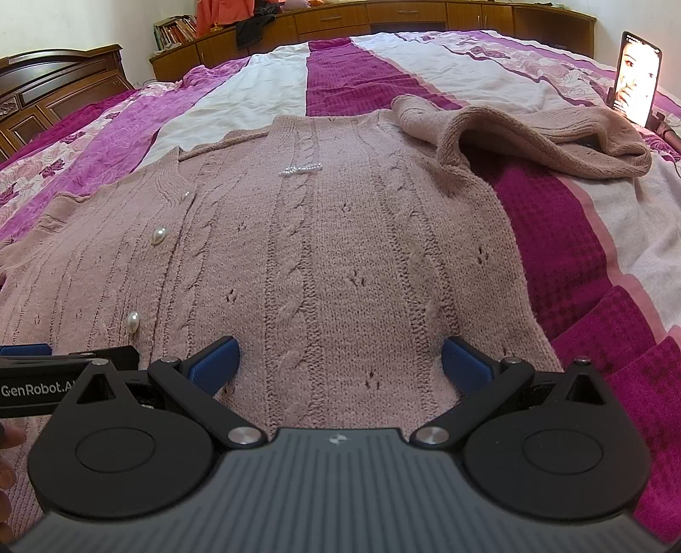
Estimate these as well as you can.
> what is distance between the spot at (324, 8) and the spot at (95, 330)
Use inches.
A string stretched from the spot at (324, 8) to the spot at (95, 330) would measure 98.5 in.
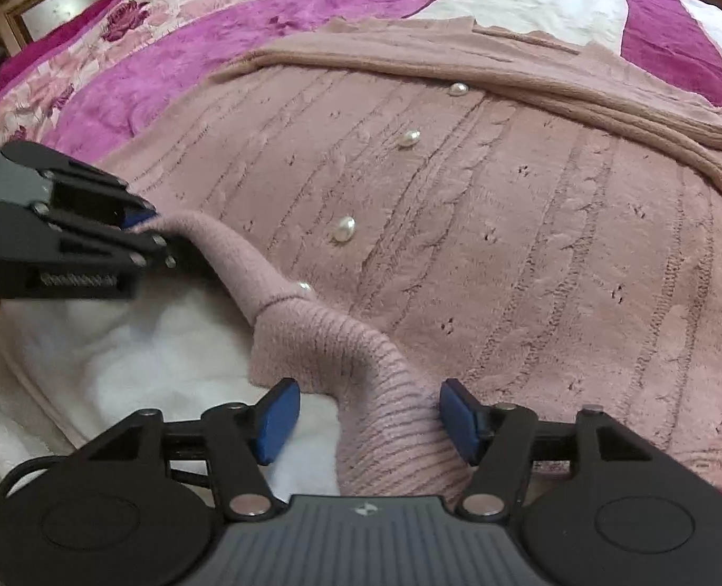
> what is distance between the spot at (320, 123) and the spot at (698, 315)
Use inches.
A string stretched from the spot at (320, 123) to the spot at (698, 315) would measure 10.1 in.
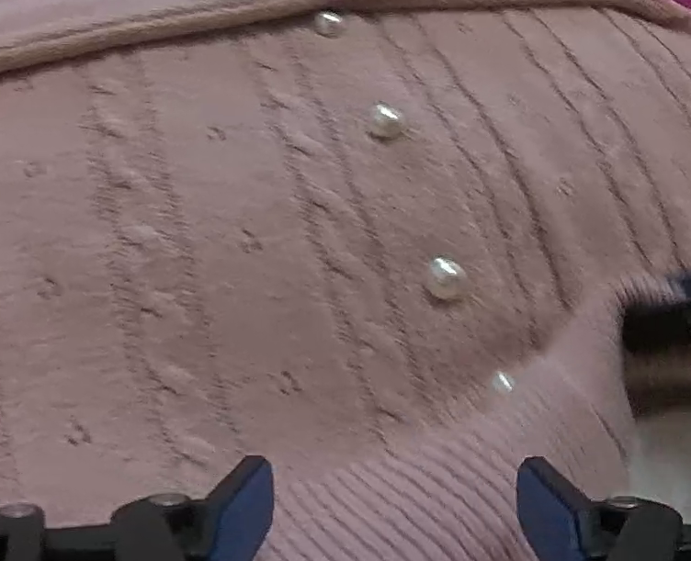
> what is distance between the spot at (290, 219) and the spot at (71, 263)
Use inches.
A string stretched from the spot at (290, 219) to the spot at (71, 263) would measure 3.0 in.
